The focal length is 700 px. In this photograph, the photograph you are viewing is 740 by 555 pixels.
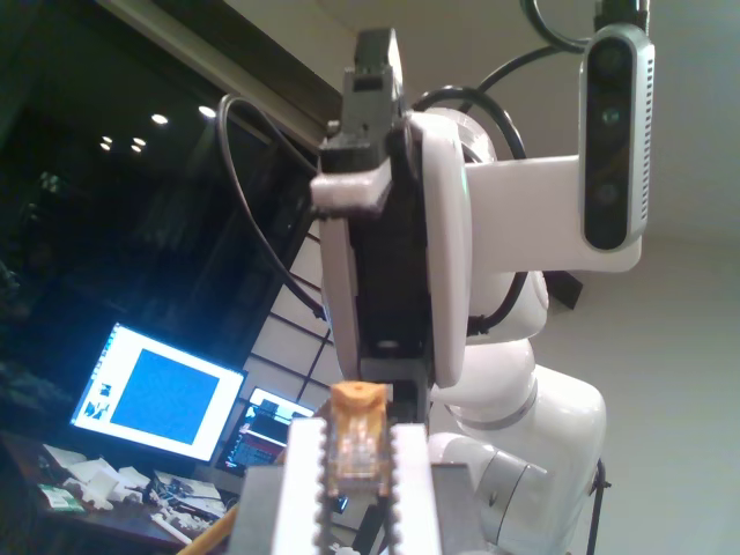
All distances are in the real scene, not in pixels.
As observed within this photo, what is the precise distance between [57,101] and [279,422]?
56.15 inches

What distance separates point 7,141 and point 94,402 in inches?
46.69

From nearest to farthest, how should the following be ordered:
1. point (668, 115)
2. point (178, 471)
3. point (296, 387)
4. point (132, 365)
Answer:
point (132, 365), point (178, 471), point (668, 115), point (296, 387)

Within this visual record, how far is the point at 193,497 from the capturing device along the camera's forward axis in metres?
1.92

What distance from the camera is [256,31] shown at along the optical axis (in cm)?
253.3

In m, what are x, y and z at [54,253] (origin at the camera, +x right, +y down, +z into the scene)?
(-1.168, -0.107, 2.625)

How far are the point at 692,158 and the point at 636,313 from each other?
76.5 centimetres

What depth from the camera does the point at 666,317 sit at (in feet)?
9.34

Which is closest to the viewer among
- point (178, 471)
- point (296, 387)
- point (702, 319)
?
point (178, 471)

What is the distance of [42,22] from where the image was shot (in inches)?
100.69

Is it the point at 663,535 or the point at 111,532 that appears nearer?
the point at 111,532

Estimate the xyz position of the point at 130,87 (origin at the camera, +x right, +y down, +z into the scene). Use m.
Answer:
(-0.930, -0.752, 2.739)

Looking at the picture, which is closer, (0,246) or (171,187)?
(0,246)

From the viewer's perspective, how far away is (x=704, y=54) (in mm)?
1975

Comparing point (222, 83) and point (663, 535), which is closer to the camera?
point (663, 535)

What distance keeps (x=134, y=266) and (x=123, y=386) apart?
0.97 metres

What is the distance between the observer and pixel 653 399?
8.924 feet

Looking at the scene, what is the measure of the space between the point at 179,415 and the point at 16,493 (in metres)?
0.51

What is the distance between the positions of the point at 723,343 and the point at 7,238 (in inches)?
103.98

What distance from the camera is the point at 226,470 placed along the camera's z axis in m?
2.39

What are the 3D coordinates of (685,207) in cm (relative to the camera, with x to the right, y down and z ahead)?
(118.7, -28.4, 269.1)

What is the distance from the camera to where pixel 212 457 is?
2.07 metres

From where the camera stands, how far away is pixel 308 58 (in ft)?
8.57
